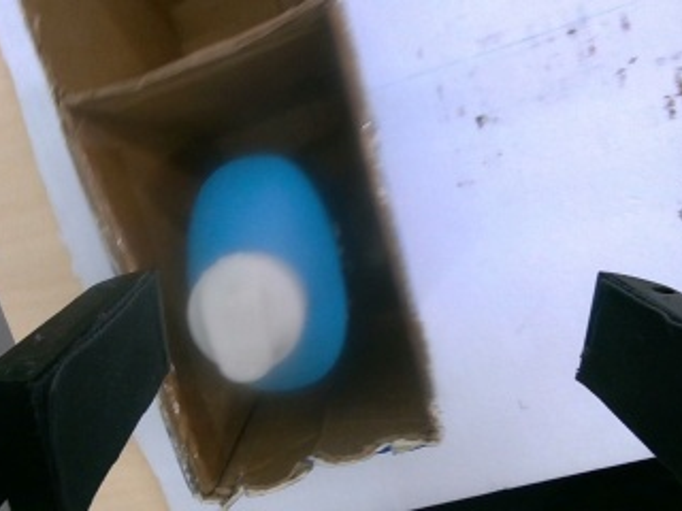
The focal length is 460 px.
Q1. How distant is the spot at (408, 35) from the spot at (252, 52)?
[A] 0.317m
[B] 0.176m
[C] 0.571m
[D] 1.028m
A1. B

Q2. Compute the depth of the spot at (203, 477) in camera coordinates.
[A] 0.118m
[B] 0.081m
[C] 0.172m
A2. C

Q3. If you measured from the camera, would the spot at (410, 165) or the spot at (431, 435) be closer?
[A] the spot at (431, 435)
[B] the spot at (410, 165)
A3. A

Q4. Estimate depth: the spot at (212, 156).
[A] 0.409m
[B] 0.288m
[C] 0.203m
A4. B

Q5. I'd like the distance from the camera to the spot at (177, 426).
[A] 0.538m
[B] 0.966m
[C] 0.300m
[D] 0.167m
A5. D

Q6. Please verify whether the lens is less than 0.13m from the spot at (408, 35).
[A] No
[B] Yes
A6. A

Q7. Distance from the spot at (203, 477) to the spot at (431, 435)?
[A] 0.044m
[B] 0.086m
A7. B

